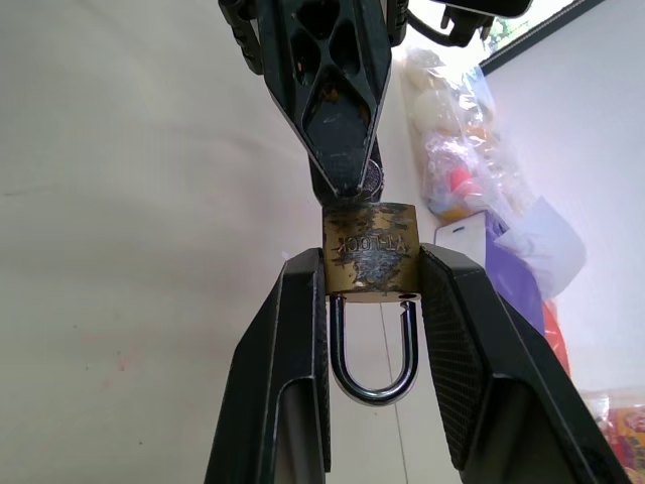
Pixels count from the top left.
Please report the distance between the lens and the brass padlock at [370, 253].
approximately 10 centimeters
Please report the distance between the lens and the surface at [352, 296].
approximately 10 centimeters
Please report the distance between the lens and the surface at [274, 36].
approximately 9 centimeters
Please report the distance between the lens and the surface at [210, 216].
approximately 22 centimeters
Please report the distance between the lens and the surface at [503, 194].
approximately 44 centimeters
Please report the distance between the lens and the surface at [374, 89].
approximately 9 centimeters
